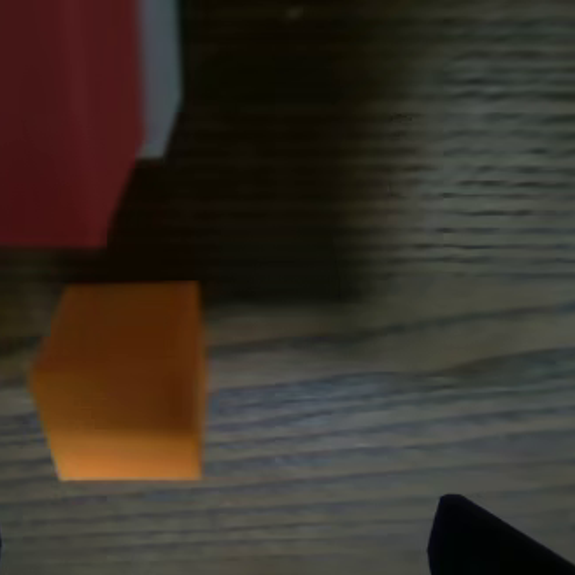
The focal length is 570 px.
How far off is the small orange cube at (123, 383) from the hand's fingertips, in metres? 0.030 meters in a straight line.
